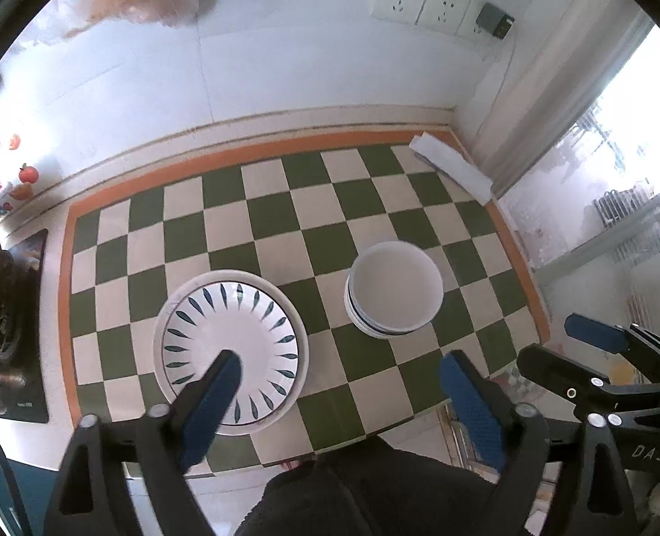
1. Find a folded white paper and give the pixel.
(453, 167)
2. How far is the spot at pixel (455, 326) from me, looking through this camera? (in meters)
0.411
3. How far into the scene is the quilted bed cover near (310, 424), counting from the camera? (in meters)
Not in frame
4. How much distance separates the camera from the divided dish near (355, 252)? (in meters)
No divided dish in view
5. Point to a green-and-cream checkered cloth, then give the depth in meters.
(266, 220), 0.437 metres
